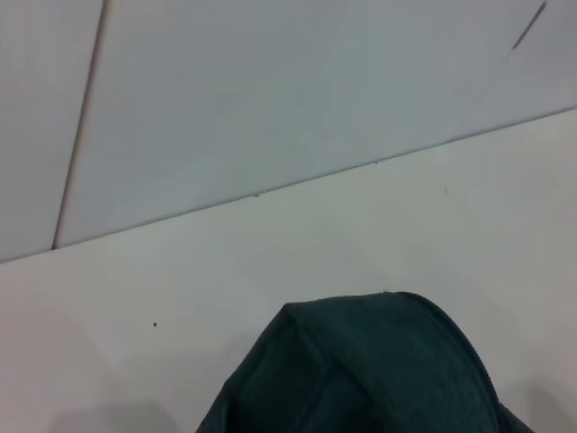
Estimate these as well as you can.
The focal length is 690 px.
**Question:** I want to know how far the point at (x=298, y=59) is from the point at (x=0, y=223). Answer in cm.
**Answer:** 18.7

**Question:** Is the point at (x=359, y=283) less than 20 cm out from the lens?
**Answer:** No

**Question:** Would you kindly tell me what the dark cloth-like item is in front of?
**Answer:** A plain, pale surface

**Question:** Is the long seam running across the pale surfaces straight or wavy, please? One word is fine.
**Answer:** Straight

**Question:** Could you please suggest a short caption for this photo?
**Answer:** Dark green fabric against pale surfaces

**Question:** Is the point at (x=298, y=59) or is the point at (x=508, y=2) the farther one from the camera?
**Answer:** point at (x=508, y=2)

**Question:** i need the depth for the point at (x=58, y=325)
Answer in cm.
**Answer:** 36.9

